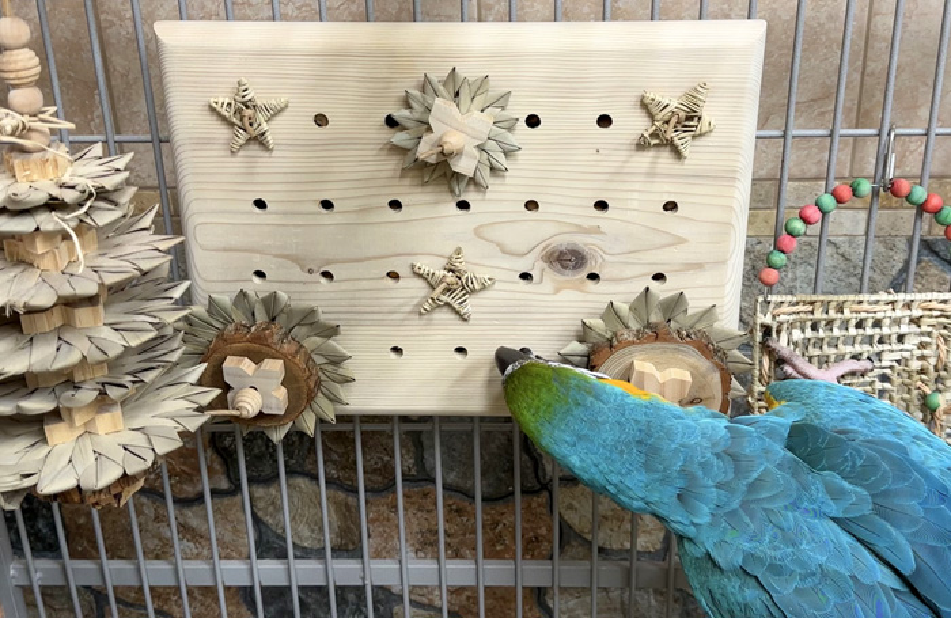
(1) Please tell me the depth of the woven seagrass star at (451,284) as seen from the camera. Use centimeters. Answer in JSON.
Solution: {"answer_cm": 82.8}
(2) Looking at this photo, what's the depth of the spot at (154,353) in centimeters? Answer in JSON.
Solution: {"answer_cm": 73.9}
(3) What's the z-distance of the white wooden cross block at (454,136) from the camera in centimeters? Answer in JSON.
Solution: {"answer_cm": 77.6}
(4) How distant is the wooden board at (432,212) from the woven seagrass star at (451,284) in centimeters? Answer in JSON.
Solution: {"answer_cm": 5.2}
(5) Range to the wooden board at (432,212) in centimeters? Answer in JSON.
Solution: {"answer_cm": 81.9}
